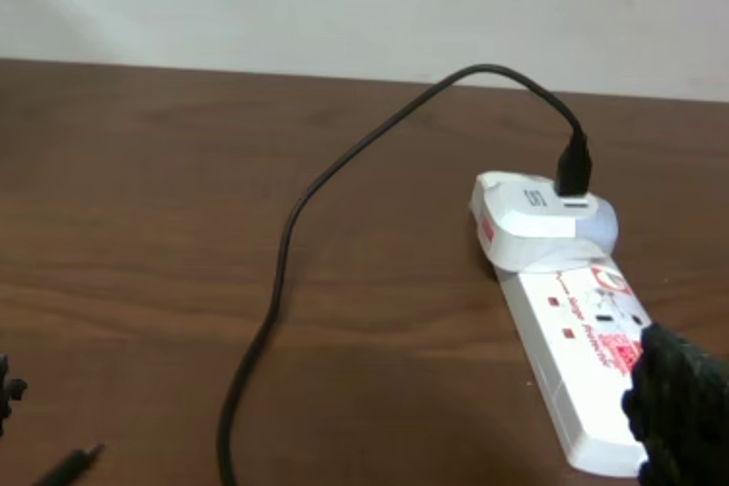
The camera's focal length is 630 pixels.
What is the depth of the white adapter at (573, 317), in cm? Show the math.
True span ≈ 6.1 cm
Edges: (523, 338), (633, 294)
Span in pixels = √((633 - 523)² + (338 - 294)²) = 118 px
Depth = focal length × true span / span in pixels = 630 × 6.1 / 118 = 32.6 cm
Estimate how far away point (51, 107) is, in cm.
52.0
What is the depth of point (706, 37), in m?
0.590
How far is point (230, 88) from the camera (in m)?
0.573
